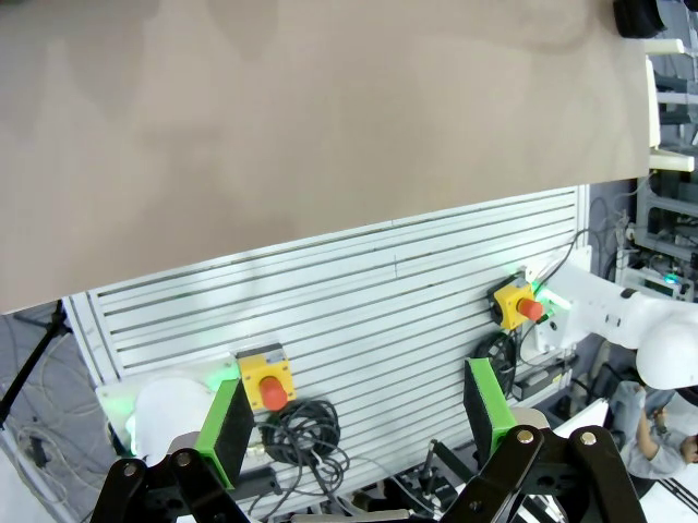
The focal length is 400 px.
the spot at (136,349) distance to camera (centimetres)	53.2
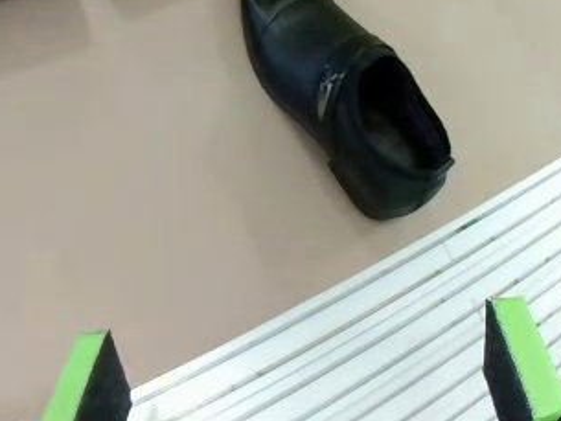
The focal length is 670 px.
the spot at (469,317) distance to camera (centimetres)	74.7
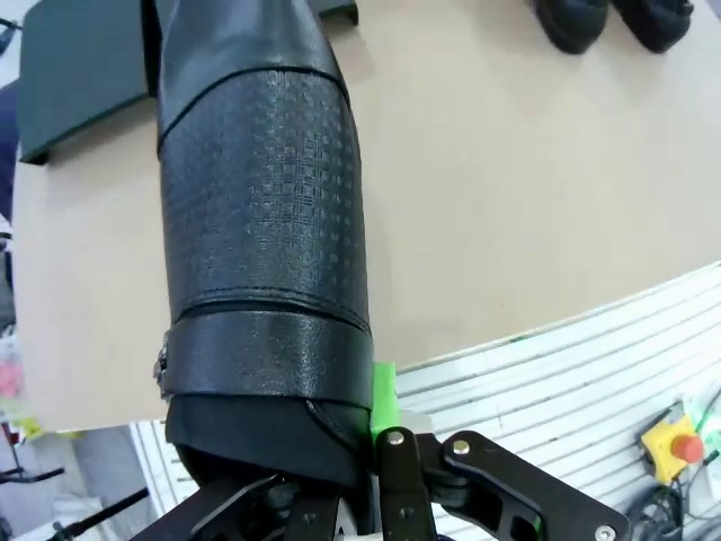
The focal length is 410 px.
the spot at (597,63) distance to camera (centimetres)	41.3
